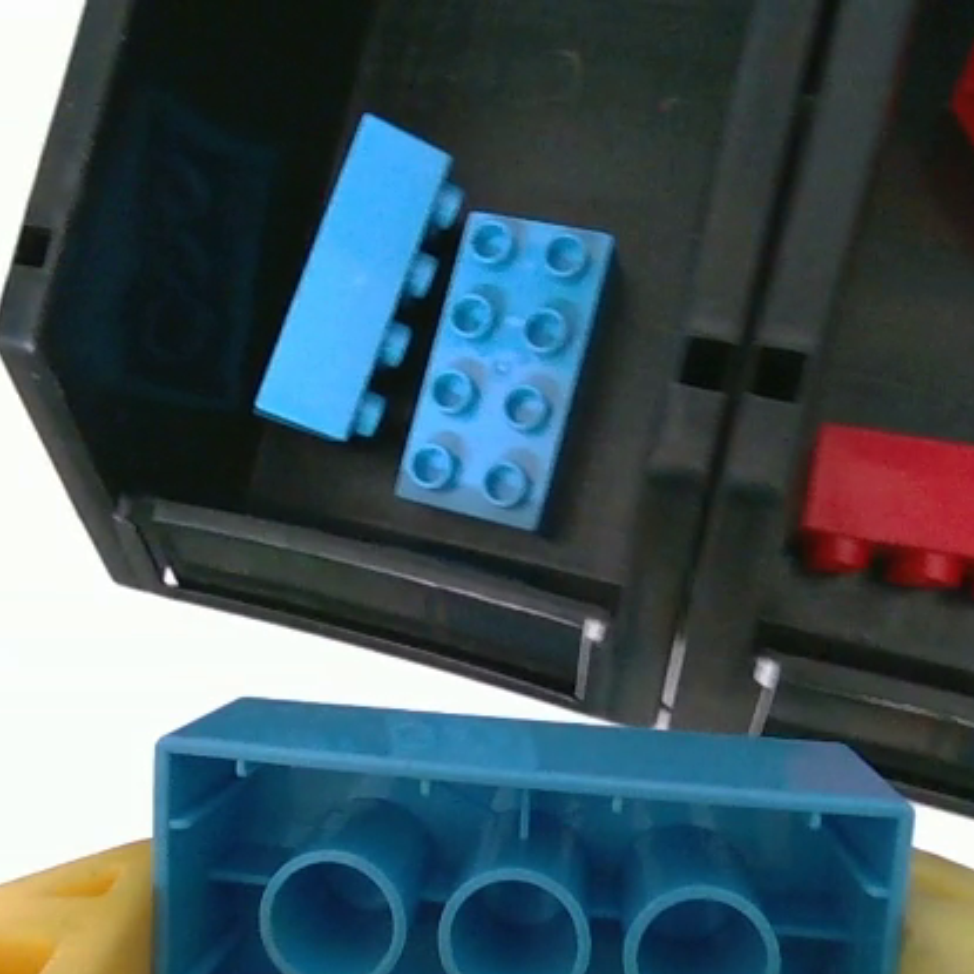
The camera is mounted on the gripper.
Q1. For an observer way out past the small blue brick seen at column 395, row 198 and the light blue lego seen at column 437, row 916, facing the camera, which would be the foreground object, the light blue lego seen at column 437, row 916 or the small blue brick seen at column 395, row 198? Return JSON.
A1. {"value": "the small blue brick"}

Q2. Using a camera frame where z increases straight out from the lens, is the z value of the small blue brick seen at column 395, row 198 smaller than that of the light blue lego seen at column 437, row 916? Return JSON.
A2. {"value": "no"}

